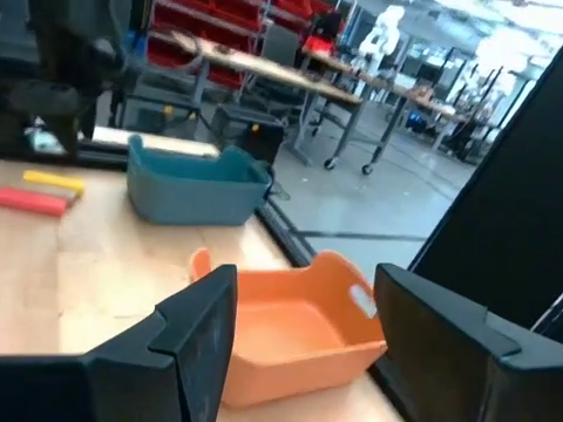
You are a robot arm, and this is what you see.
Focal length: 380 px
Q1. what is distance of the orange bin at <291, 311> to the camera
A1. Close to 0.46 m.

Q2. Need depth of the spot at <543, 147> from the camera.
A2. Close to 1.20 m.

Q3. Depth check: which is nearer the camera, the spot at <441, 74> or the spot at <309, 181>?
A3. The spot at <309, 181> sits closer.

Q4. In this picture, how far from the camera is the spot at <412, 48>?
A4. The spot at <412, 48> sits about 5.20 m away.

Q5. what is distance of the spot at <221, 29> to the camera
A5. Depth: 3.65 m.

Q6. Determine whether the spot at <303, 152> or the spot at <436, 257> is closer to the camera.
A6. The spot at <436, 257>, I think.

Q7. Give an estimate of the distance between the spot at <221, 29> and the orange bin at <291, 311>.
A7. Roughly 3.75 m.

